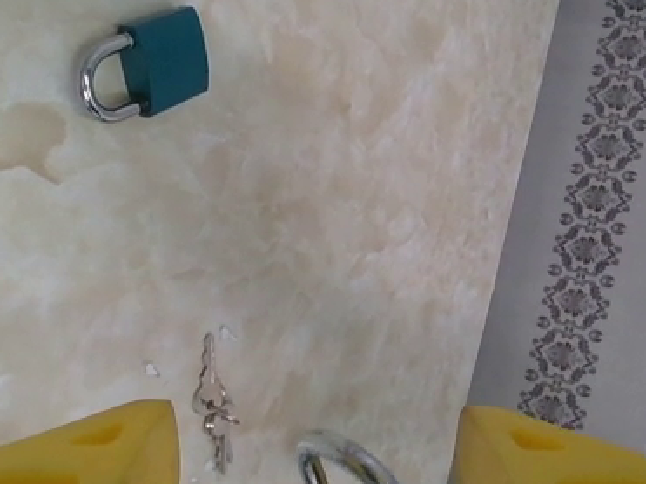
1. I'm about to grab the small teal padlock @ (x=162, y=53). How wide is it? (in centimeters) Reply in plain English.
Maybe 3.6 centimeters.
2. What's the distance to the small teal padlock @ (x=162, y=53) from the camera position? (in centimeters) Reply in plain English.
It's 27.0 centimeters away.
